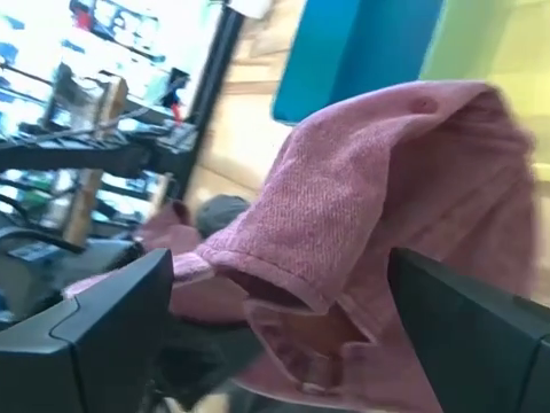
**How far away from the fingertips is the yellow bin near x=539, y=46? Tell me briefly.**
approx 30.1 cm

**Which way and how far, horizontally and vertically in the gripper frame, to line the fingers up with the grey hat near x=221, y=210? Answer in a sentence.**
Shift 5.6 cm to the left and 12.0 cm down.

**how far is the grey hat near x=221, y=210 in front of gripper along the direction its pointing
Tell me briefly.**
Roughly 36.3 cm ahead of the tips.

